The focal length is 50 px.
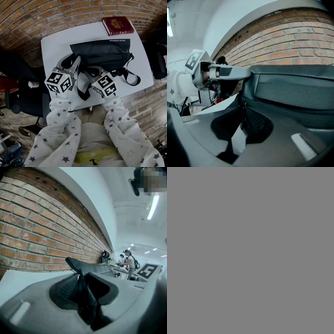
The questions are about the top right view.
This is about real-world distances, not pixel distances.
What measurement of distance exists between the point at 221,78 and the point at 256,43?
469 mm

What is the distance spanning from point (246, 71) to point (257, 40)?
449 mm

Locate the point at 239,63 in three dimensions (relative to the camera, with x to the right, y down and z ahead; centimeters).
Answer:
(-12.4, -24.5, 55.1)

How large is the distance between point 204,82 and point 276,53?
1.469ft

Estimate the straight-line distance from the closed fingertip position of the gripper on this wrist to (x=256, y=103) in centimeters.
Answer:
3.5

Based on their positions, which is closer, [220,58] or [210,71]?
[210,71]

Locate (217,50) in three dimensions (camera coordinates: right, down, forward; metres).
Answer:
(-0.587, -0.594, 0.659)

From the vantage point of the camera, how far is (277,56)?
324mm

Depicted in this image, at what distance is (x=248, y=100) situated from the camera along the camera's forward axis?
0.399ft

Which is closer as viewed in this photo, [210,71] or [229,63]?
[210,71]

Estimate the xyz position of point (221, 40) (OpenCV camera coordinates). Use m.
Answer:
(-0.370, -0.577, 0.457)

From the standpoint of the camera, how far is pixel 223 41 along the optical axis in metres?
0.493

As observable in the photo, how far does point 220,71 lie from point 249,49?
1.520 feet

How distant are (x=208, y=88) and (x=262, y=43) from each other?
48.3 centimetres

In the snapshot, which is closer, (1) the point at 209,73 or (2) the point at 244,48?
(1) the point at 209,73

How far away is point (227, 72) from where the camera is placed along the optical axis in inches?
4.00

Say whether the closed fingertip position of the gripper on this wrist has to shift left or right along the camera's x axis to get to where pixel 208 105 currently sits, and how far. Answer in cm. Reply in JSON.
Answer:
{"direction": "left", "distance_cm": 9.1}

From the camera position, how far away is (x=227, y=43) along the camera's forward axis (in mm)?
570

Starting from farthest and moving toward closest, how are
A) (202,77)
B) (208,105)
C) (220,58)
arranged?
(220,58), (208,105), (202,77)

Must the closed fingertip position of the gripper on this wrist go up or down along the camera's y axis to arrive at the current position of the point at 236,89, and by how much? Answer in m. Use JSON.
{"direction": "down", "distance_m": 0.039}

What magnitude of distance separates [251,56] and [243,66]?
0.152 metres

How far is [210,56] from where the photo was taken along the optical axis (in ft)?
2.491

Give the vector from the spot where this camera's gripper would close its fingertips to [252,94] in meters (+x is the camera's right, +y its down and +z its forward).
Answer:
(0.025, -0.025, 0.015)

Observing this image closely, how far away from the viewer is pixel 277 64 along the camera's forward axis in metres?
0.343

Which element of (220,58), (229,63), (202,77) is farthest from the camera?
(229,63)

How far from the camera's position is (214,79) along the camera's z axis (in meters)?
0.103

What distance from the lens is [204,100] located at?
9.1 cm
